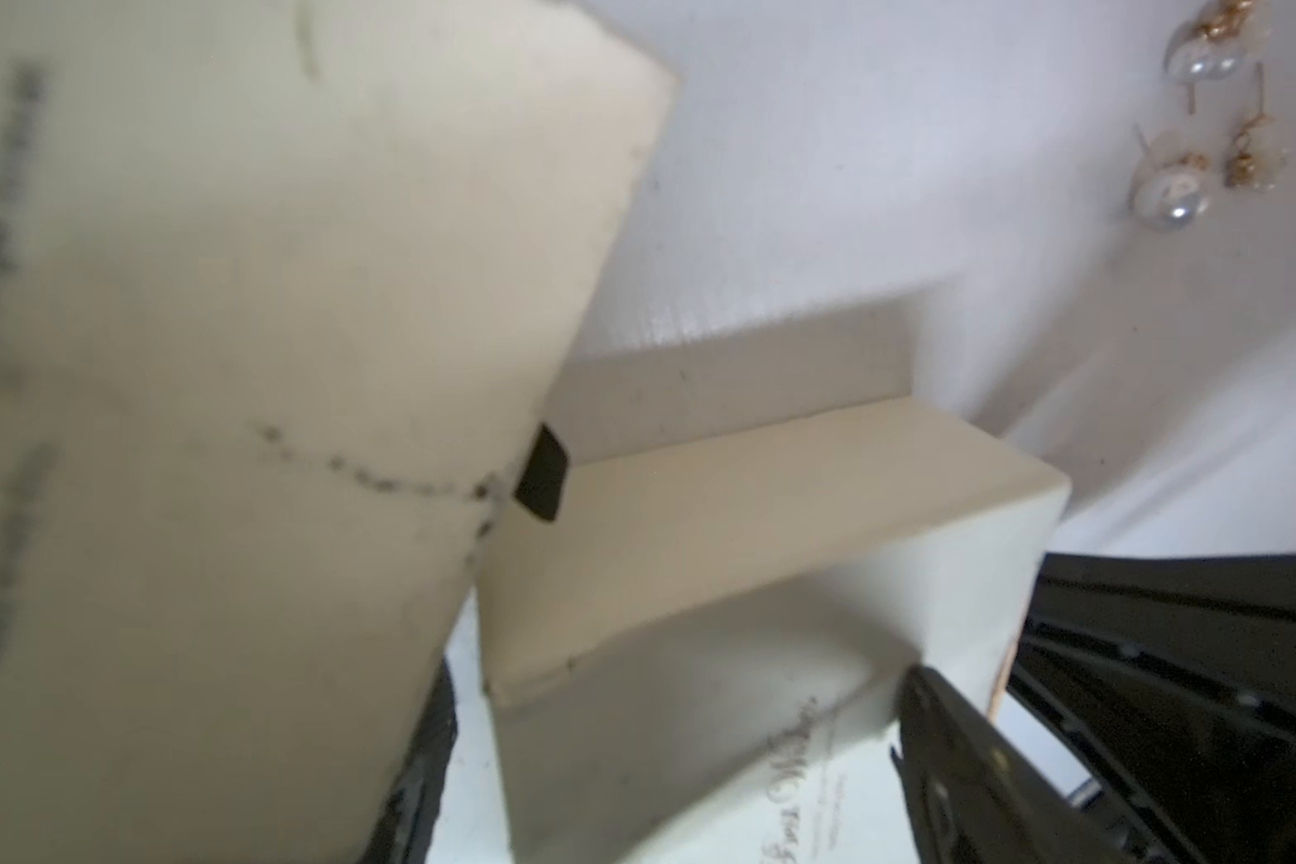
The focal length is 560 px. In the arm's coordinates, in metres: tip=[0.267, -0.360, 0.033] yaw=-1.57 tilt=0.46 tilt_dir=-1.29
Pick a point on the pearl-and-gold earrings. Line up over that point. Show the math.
Pearl-and-gold earrings: pixel (1172, 191)
Spot straight below the gripper: (672, 691)
Offset right in the picture ≈ 0.113 m
Offset up in the picture ≈ 0.075 m
Picture right, in the arm's axes = (cos(yaw), sin(yaw)) = (cos(-1.57), sin(-1.57)) = (0.001, -1.000)
Picture up, in the arm's axes = (-sin(yaw), cos(yaw)) = (1.000, 0.001)
Move = offset right * picture right + offset up * picture up = 0.113 * (0.001, -1.000) + 0.075 * (1.000, 0.001) = (0.075, -0.113) m
Target = tip + move = (0.267, -0.360) + (0.075, -0.113) = (0.342, -0.473) m
Distance to move = sqrt(0.075^2 + (-0.113)^2) = 0.136 m
Already lined up (within 0.02 m)? 0.136 >= 0.02, so no
